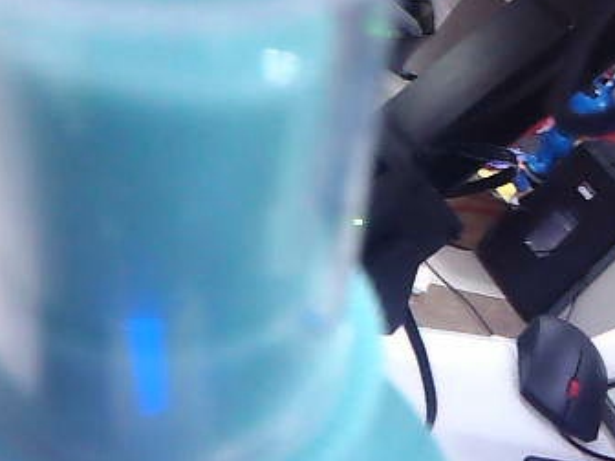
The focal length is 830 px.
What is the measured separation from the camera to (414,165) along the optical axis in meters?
0.371

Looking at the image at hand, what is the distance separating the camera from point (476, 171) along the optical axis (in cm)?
37.0

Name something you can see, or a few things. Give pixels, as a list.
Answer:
- clear lid [156,83]

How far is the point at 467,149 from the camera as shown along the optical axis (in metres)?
0.370

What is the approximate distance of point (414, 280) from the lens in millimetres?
377

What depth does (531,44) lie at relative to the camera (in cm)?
36.4

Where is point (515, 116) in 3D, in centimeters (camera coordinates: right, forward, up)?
(9.1, 36.8, 5.1)

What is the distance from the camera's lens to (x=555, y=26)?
363 mm

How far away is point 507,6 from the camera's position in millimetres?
387

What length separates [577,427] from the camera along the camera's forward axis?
530mm
